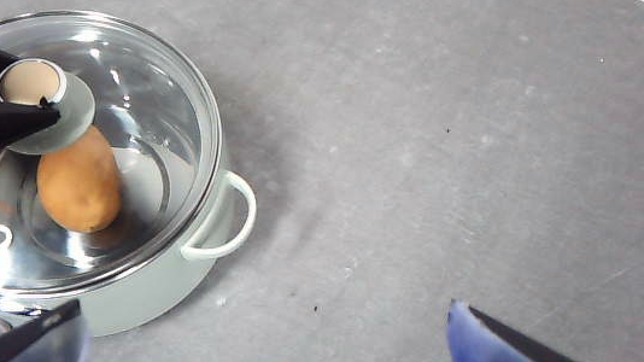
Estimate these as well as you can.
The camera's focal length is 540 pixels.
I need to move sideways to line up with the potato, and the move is 0.146 m left.
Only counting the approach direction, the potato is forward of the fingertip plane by 0.287 m.
